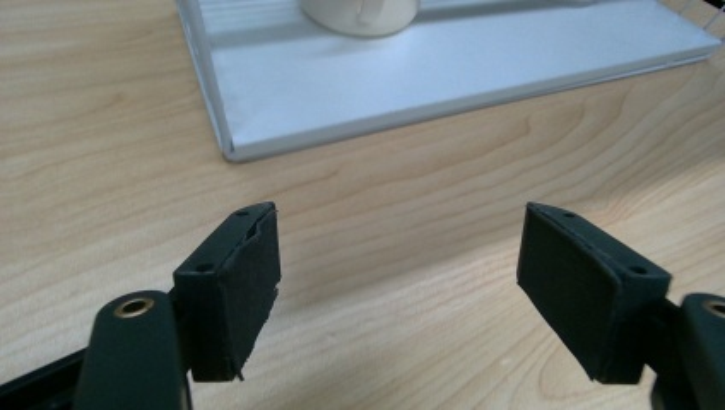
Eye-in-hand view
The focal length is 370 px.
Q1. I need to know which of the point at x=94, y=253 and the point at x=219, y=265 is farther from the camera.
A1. The point at x=94, y=253

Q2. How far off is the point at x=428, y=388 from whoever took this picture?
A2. 13.9 cm

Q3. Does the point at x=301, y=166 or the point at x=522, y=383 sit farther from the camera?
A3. The point at x=301, y=166

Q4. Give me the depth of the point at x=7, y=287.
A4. 14.1 cm

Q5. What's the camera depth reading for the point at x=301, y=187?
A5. 18.7 cm

